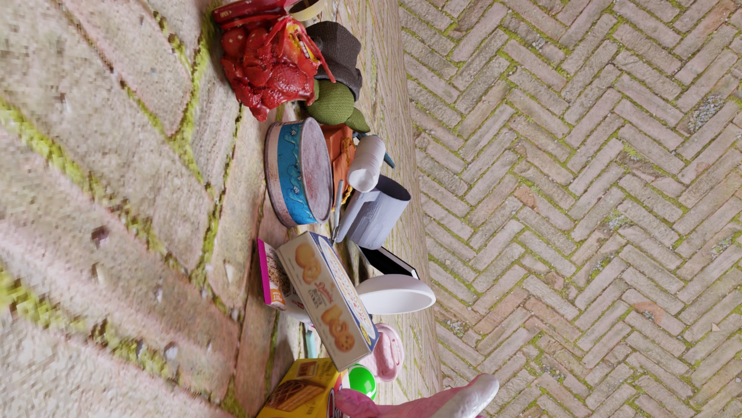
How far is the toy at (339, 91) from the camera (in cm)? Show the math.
Opposite edges: (326, 20), (337, 124)
Real span ≈ 15.1 cm
Span in the image = sqrt((337 - 326)^2 + (124 - 20)^2) = 105 px
Focal length ≈ 530 px
Depth = focal length * real span / span in the image = 530 * 15.1 / 105 = 76.2 cm
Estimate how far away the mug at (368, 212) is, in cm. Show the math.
Opposite edges: (383, 174), (340, 242)
Real span ≈ 13.1 cm
Span in the image = sqrt((383 - 340)^2 + (242 - 174)^2) = 80 px
Depth = focal length * real span / span in the image = 530 * 13.1 / 80 = 86.8 cm
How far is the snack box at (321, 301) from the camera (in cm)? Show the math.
Opposite edges: (297, 236), (361, 360)
Real span ≈ 15.9 cm
Span in the image = sqrt((361 - 297)^2 + (360 - 236)^2) = 140 px
Depth = focal length * real span / span in the image = 530 * 15.9 / 140 = 60.2 cm
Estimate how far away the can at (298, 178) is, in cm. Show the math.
Opposite edges: (290, 121), (306, 224)
Real span ≈ 12.8 cm
Span in the image = sqrt((306 - 290)^2 + (224 - 121)^2) = 104 px
Depth = focal length * real span / span in the image = 530 * 12.8 / 104 = 65.2 cm
